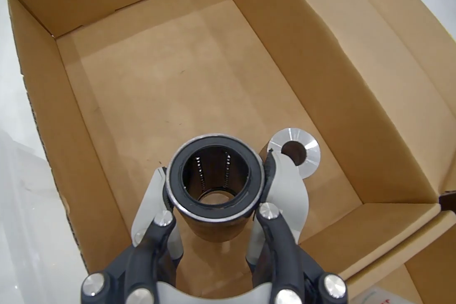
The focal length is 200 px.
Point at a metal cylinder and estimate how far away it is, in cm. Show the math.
Position in the image: (293, 143)
Edges: (271, 139), (319, 162)
Apparent size = sqrt((319 - 271)**2 + (162 - 139)**2) = 53 px
Real size ~ 3.7 cm
Depth = focal length * real size / apparent size = 200 * 3.7 / 53 = 14.0 cm
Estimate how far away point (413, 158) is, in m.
0.123
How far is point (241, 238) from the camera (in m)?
0.174
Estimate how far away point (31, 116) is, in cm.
19.6
